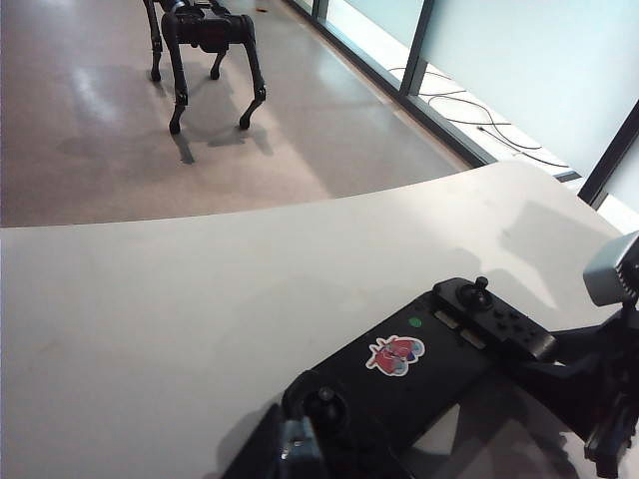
How far forward until the jaws are level with the remote control located at (419,360) in cm? Tell me briefly. -> Approx. 19.1 centimetres.
how far is the remote control located at (419,360) off the gripper centerline, left or right in cm? Tell me briefly. -> 7.6 centimetres right, approximately.
